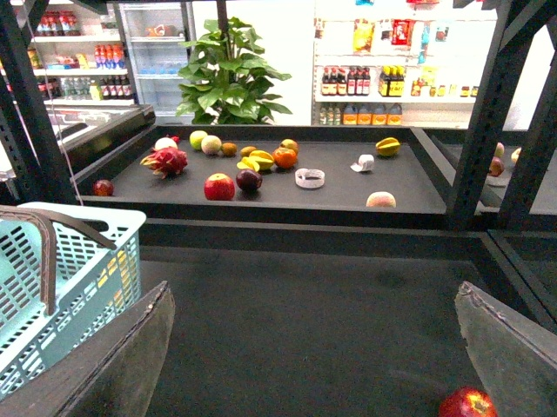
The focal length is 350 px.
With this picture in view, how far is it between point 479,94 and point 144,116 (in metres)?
1.316

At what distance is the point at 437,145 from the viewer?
1.361m

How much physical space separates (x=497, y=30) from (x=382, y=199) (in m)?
0.472

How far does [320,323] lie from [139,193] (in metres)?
0.749

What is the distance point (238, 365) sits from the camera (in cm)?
57.6

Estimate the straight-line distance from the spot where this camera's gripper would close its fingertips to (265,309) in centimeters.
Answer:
60.3

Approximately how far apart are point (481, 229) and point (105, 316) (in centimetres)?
83.8

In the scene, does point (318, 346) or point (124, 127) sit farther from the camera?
point (124, 127)

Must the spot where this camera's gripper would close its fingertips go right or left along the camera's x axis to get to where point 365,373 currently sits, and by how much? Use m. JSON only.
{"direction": "right", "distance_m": 0.133}

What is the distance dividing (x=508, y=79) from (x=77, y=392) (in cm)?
78.5

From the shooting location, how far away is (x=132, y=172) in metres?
1.248

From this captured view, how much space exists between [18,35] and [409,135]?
1.310 m

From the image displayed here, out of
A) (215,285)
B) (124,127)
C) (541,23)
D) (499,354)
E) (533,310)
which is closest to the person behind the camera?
(499,354)

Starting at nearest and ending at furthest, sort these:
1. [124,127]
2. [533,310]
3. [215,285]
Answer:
[533,310] → [215,285] → [124,127]

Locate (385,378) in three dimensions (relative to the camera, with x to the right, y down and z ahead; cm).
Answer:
(17.0, 26.5, 55.0)

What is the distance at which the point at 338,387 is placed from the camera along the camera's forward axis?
0.540 m

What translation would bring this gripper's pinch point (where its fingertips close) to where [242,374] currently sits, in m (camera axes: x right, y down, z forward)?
(-0.067, 0.242, 0.461)

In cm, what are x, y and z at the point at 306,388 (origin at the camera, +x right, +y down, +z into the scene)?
(4.4, 27.6, 53.9)

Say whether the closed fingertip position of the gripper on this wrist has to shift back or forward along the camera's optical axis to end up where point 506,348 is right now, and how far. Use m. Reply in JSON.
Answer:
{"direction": "back", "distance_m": 0.021}

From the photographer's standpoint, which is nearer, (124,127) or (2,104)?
(2,104)

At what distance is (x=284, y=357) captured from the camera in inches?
23.07

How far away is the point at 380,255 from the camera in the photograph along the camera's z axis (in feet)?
2.650

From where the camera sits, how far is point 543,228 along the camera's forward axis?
0.830 m

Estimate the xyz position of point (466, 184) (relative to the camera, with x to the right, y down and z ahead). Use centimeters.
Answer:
(41.0, -6.1, 75.2)

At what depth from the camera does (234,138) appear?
153.2 centimetres

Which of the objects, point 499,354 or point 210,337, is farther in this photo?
point 210,337

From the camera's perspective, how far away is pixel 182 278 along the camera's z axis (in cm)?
76.1
